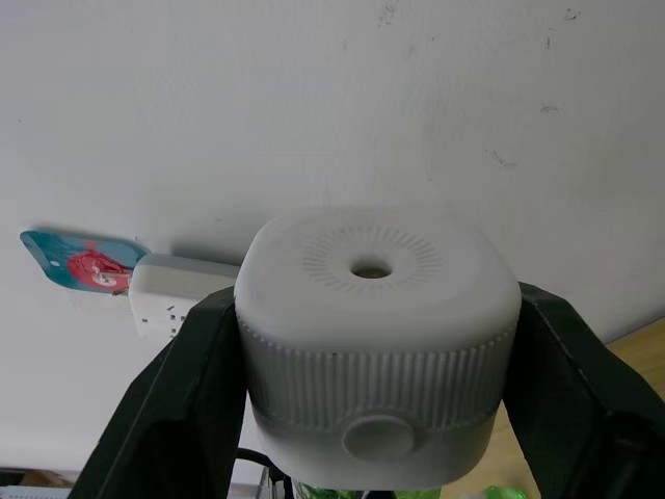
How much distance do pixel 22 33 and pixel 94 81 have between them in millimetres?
32

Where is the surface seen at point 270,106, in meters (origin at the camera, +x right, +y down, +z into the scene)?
(-0.030, -0.067, 0.191)

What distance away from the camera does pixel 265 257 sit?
85 millimetres

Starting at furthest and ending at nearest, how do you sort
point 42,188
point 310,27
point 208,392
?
point 42,188 → point 310,27 → point 208,392

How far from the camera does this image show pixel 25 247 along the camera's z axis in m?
0.276

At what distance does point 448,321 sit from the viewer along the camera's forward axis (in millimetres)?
67

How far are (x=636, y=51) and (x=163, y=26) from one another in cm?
19.8

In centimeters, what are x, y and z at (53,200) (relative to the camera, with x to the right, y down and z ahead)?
(-16.9, -2.9, 24.2)

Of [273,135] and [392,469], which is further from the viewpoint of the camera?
[273,135]

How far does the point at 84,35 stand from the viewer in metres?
0.175

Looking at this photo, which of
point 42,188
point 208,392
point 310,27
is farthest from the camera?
point 42,188

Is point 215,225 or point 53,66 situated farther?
point 215,225

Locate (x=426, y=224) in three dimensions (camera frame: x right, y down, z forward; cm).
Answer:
(2.2, -0.6, 9.7)

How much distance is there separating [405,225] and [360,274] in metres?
0.018

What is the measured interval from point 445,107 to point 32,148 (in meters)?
0.216

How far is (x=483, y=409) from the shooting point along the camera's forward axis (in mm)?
75

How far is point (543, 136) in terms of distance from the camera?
0.640ft

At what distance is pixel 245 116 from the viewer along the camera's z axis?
195 mm

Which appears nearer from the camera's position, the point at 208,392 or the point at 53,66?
the point at 208,392

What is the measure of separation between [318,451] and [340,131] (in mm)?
155

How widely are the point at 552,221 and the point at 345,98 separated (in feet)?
0.465

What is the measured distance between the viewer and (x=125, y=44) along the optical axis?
0.576 ft

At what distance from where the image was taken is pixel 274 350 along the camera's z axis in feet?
0.226
